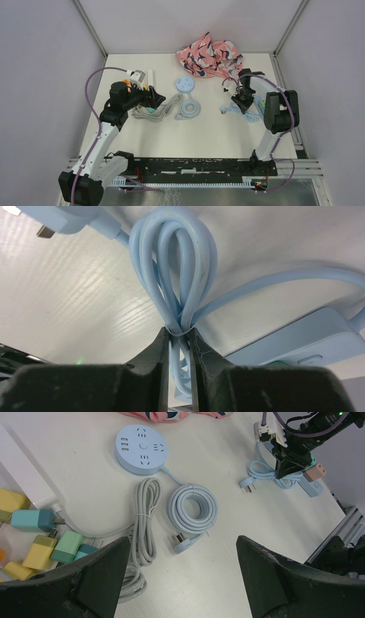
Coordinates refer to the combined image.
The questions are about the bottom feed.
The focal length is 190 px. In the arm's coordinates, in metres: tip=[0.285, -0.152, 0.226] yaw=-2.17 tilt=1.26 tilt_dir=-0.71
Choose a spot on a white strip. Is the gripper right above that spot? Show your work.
White strip: at (21, 476)
Going straight down, the gripper lands at: (148, 562)
Error right in the image ≈ -0.192 m
Error up in the image ≈ 0.113 m
Image right, in the arm's axes = (cos(yaw), sin(yaw)) = (cos(-2.17), sin(-2.17)) = (-0.564, -0.826)
Image up, in the arm's axes = (-sin(yaw), cos(yaw)) = (0.826, -0.564)
Move = error right × image right + error up × image up = -0.192 × (-0.564, -0.826) + 0.113 × (0.826, -0.564) = (0.202, 0.095) m
New position = tip + move = (0.285, -0.152) + (0.202, 0.095) = (0.487, -0.057) m
Distance to move = √(0.202² + 0.095²) = 0.223 m
Lined up (within 0.02 m)? 0.223 ≥ 0.02, so no
